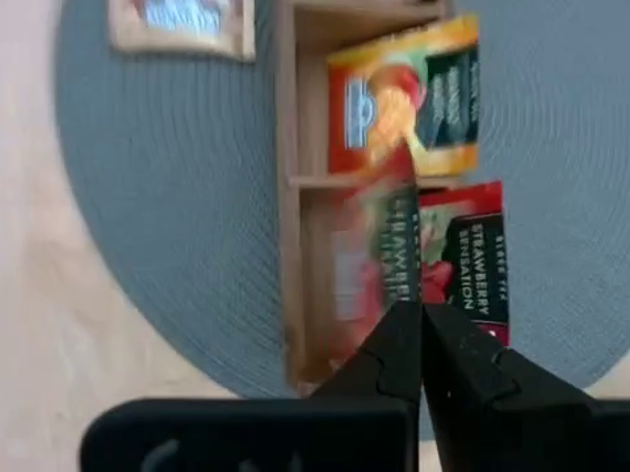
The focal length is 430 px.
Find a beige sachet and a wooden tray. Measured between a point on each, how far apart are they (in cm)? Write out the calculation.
Beige sachet: pixel (155, 25), depth ≈ 19.8 cm
Wooden tray: pixel (320, 25), depth ≈ 18.4 cm
Difference in the image plane ≈ 8.0 cm
Depth difference = 19.8 - 18.4 = 1.4 cm
Distance = √(difference in the image plane² + depth difference²) = √(8.0² + 1.4²) = 8.1 cm
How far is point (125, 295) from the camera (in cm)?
19.3
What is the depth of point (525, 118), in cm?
24.6
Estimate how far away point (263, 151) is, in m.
0.21
